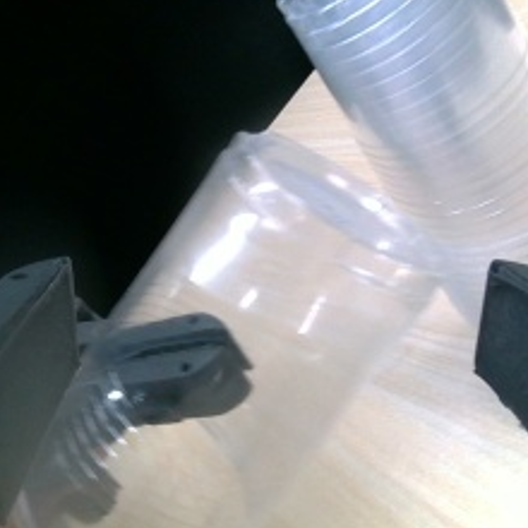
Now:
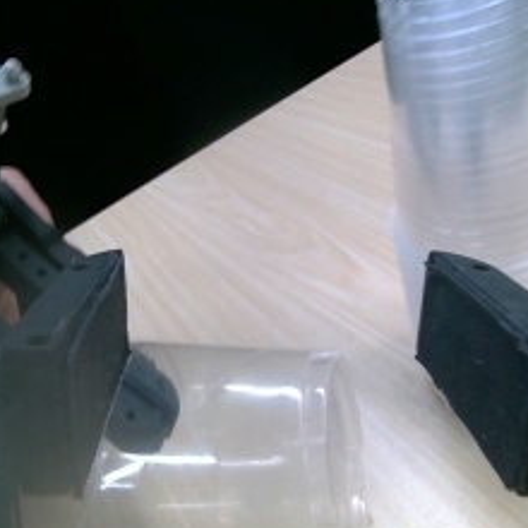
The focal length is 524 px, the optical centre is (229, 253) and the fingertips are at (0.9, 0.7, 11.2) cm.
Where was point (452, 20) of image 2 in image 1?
out of view
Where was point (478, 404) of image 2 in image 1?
out of view
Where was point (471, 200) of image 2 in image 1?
[466, 169]
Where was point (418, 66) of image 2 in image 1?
[347, 54]
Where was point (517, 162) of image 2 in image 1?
[498, 110]
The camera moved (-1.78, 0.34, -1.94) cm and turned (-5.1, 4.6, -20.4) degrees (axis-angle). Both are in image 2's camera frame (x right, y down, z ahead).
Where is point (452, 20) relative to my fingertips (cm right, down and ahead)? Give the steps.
In image 1: out of view, so can't triangulate
Depth by eye ≈ 14.8 cm
Right of the camera ≈ 6.4 cm
Down from the camera ≈ -6.7 cm
Offset = (right, down, depth) - fingertips = (6.4, -6.7, 14.8) - (0.9, 0.7, 11.2) = (5.5, -7.4, 3.6) cm
If I closed now, would that point be between the fingertips? no
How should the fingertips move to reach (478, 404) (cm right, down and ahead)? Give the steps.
In image 1: out of view, so can't triangulate
Depth by eye ≈ 8.6 cm
Right of the camera = (x - centre x) * depth / focal length = (478 - 229) * 8.6 / 524 = 4.1 cm
Down from the camera = (y - centre y) * depth / focal length = (404 - 253) * 8.6 / 524 = 2.5 cm
Offset = (right, down, depth) - fingertips = (4.1, 2.5, 8.6) - (0.9, 0.7, 11.2) = (3.2, 1.8, -2.6) cm
If I closed now, would that point be between the fingertips? maybe
